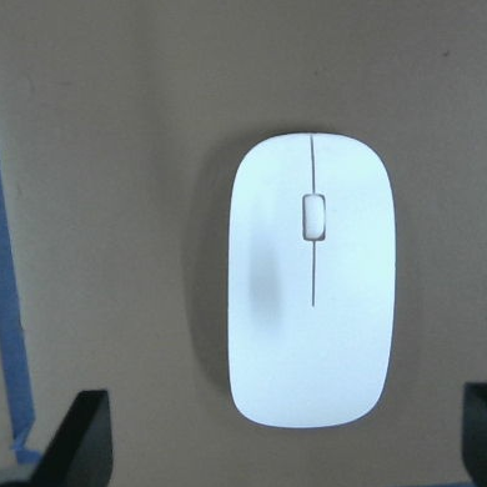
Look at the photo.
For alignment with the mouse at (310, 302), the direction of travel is right.
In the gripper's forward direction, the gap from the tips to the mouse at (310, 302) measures 47 millimeters.
